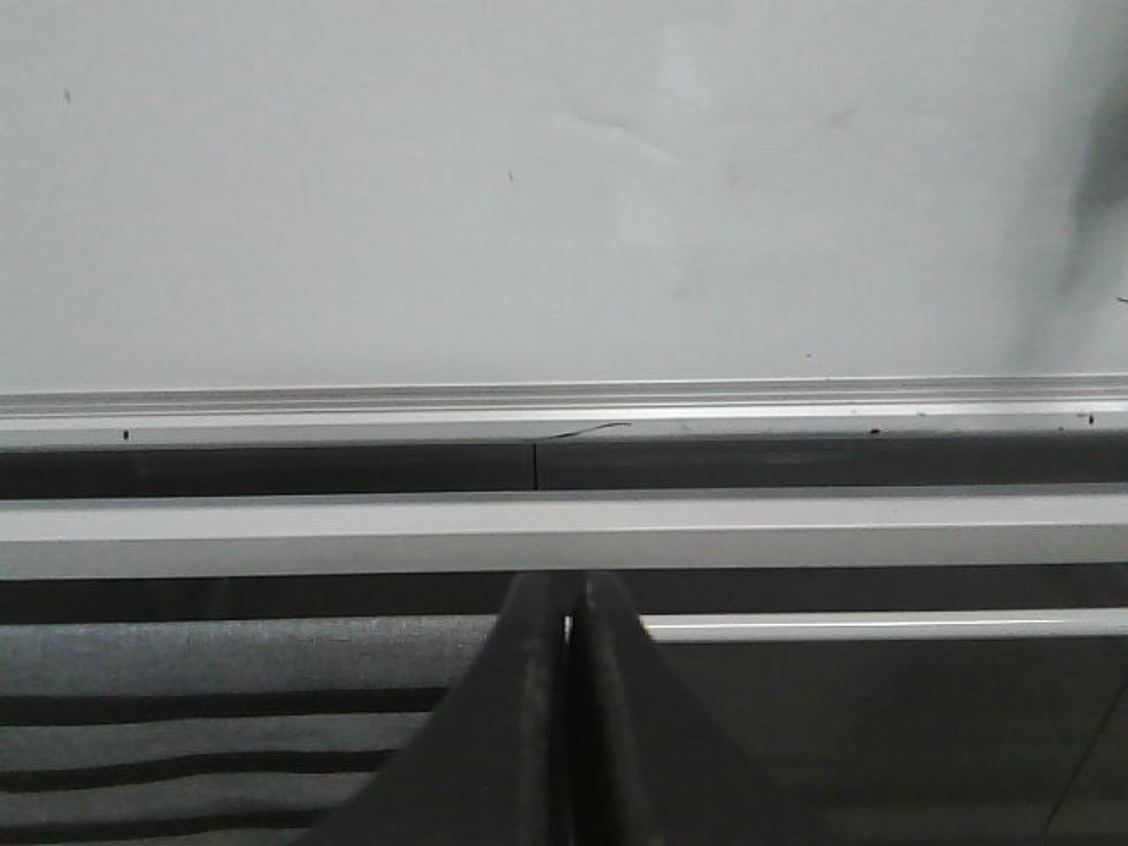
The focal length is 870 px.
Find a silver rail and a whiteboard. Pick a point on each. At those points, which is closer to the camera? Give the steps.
Silver rail: pixel (564, 411), depth ≈ 26.0 cm
Whiteboard: pixel (531, 177), depth ≈ 22.1 cm
Comparison: 22.1 < 26.0
Answer: whiteboard
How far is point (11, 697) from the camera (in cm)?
32.8
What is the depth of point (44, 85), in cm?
20.8
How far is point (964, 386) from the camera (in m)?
0.259
